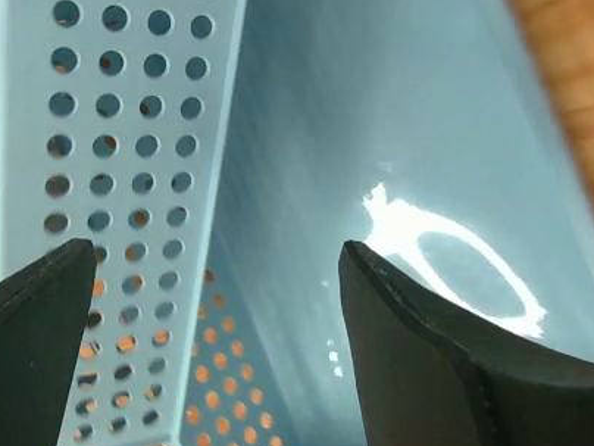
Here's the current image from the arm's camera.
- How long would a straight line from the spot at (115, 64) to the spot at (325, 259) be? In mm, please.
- 171 millimetres.
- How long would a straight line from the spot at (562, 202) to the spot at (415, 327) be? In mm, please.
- 185 millimetres.
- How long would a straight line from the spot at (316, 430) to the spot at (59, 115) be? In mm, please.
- 248 millimetres.
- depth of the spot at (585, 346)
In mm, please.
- 263 millimetres.
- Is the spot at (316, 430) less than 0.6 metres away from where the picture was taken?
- Yes.
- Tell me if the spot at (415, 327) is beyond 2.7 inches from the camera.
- Yes.
